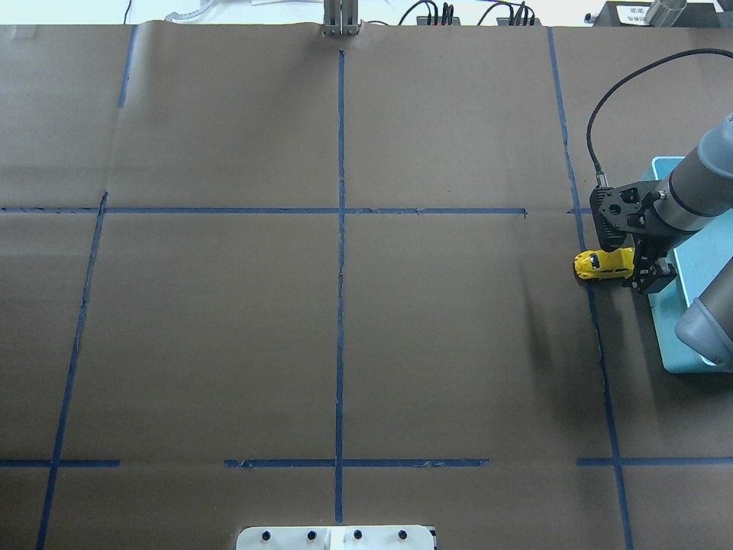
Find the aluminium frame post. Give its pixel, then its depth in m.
(340, 17), 0.992 m
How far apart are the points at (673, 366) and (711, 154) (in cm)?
36.4
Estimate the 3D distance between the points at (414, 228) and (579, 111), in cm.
38.8
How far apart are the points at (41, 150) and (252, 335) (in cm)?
51.0
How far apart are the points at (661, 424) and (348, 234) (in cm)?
55.2
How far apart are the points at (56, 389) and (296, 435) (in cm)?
36.4
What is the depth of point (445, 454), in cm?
76.3
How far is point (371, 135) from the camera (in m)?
0.95
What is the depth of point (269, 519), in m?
0.73
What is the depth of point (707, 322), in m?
0.56
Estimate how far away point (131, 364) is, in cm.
80.0
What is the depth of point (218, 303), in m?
0.84
